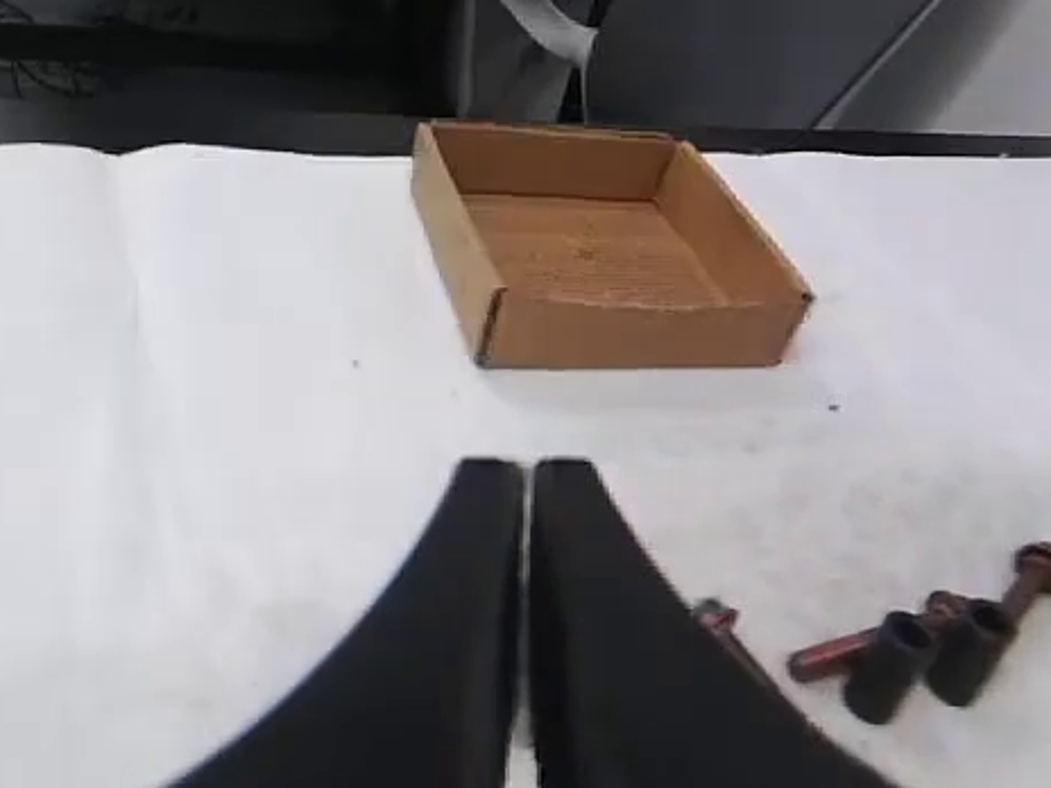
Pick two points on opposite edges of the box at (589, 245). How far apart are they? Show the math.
Physical size ≈ 16.1 cm
Opposite edges: (431, 245), (775, 245)
Apparent size = 775 - 431 = 344 px
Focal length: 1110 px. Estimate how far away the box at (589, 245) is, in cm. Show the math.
Depth = focal length · physical size / apparent size = 1110 · 16.1 / 344 = 52.0 cm
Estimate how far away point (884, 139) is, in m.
0.795
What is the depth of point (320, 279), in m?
0.489
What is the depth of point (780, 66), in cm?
107.3
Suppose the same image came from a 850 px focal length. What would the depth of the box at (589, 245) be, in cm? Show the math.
Depth = focal length · physical size / apparent size = 850 · 16.1 / 344 = 39.8 cm
